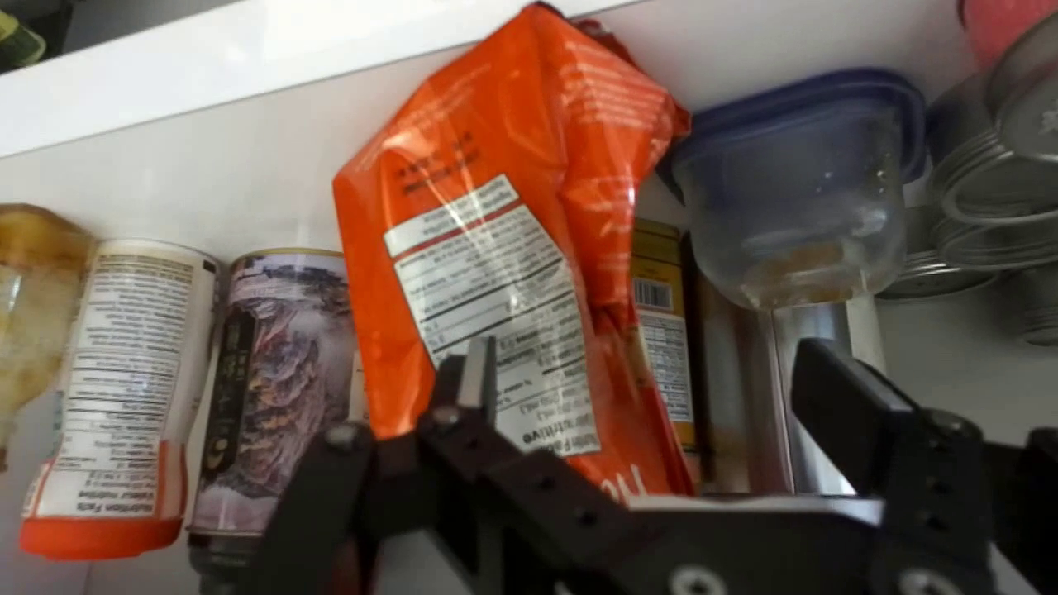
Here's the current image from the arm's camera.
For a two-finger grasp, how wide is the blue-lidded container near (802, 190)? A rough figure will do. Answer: 8 cm.
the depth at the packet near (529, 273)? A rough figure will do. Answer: 16 cm.
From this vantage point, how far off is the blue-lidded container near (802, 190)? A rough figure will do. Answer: 18 cm.
